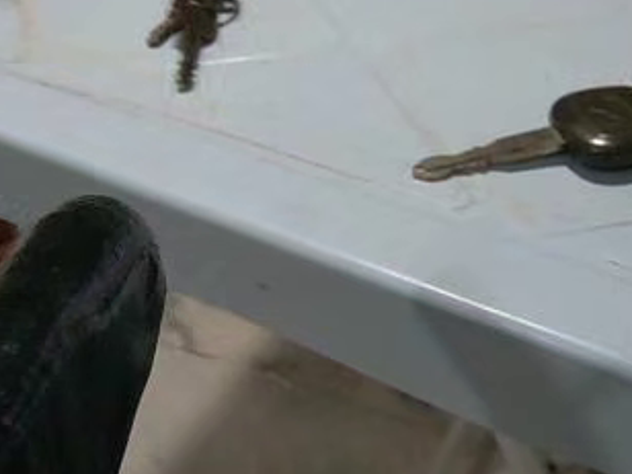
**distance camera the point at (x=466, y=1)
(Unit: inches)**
12.5

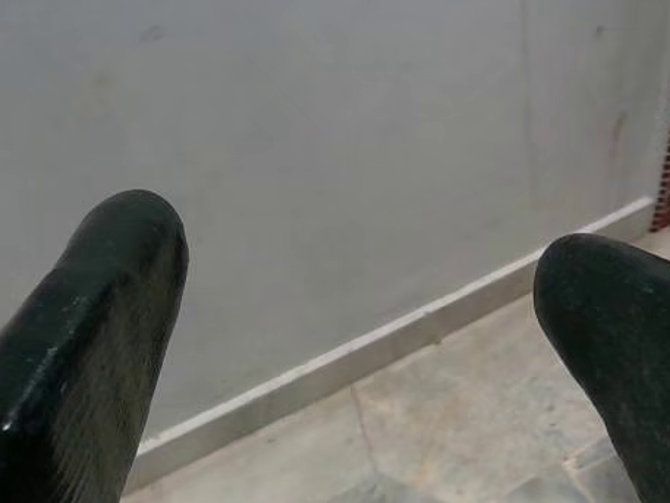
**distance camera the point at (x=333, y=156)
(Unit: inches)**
31.2

